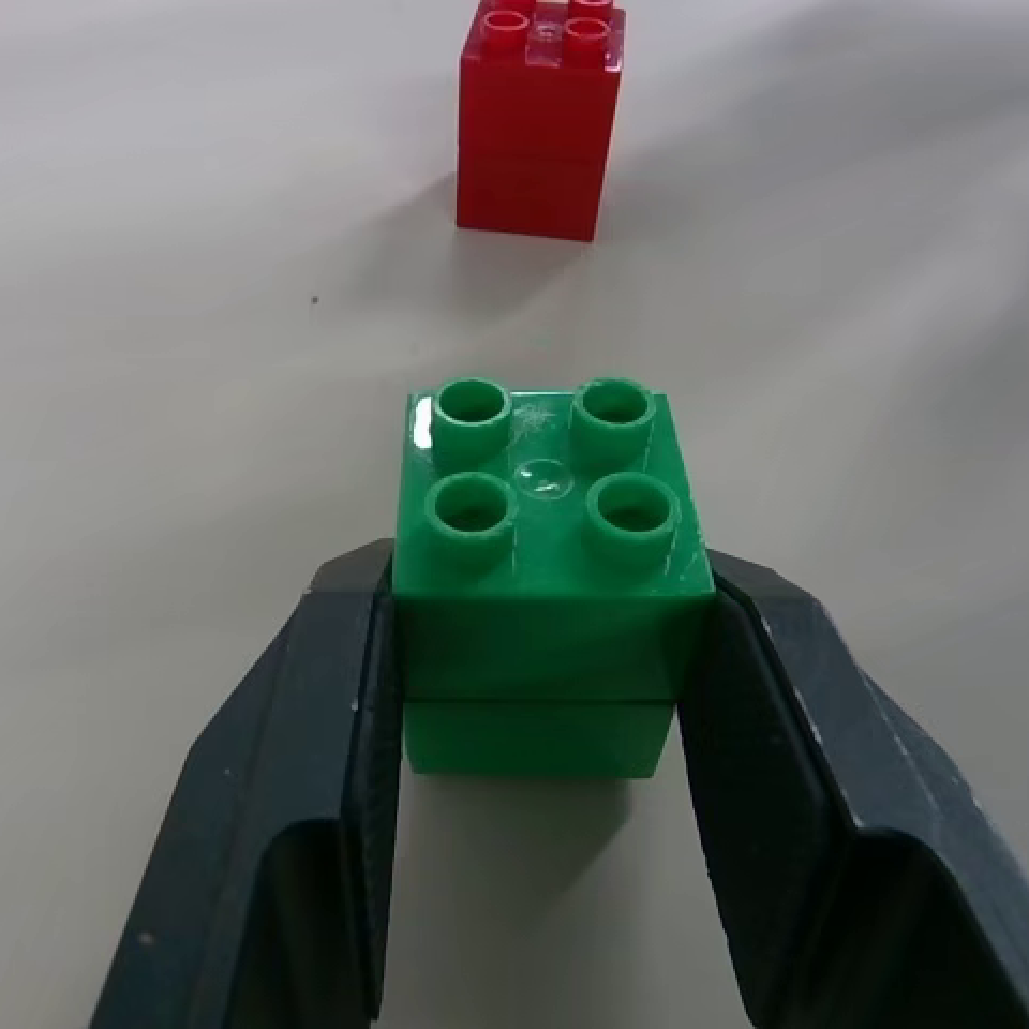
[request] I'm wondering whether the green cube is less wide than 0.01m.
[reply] no
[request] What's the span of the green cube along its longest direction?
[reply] 0.046m
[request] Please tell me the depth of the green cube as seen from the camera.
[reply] 0.081m
